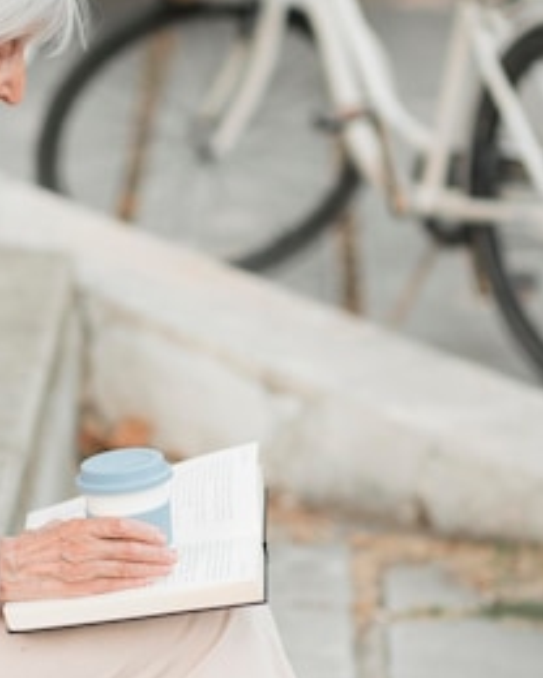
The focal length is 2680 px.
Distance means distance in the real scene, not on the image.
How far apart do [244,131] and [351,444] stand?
4.91 ft

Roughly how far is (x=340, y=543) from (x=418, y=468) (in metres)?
0.22

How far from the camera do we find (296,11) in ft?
22.0

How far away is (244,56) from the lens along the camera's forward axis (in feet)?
22.2

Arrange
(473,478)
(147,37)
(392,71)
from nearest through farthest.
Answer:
(473,478) < (147,37) < (392,71)

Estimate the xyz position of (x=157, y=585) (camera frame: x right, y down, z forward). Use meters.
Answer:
(-0.13, 0.28, 3.08)

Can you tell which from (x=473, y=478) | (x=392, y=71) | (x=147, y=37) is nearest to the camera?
(x=473, y=478)

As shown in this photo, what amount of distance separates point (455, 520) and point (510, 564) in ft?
0.67

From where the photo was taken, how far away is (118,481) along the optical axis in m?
3.15

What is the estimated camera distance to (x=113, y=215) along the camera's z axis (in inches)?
294

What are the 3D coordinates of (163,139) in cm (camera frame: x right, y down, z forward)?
(-28, -51, 694)

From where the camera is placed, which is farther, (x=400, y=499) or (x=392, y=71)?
(x=392, y=71)

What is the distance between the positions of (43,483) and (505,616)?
911 millimetres

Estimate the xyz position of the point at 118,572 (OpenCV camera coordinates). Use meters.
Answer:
(-0.18, 0.27, 3.11)

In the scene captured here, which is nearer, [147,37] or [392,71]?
[147,37]

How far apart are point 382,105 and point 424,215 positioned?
30 centimetres

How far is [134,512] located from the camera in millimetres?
3166

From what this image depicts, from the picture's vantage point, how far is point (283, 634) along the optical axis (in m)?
4.93

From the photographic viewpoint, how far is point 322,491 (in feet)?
18.4

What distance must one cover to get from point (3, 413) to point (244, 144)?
2.21m

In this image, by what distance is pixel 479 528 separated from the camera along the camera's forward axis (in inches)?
214

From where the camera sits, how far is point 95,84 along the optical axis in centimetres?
687
